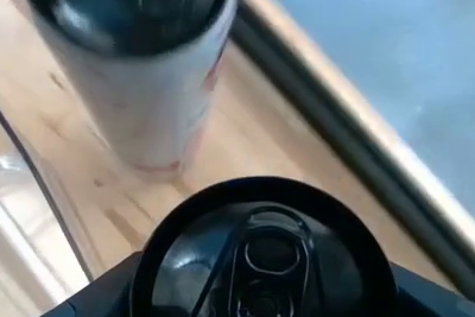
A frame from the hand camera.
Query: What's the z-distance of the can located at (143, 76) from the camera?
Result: 10.3 centimeters
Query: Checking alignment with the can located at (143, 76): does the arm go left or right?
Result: Left
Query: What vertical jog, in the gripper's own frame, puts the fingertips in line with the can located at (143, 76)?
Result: Up: 5.1 centimeters
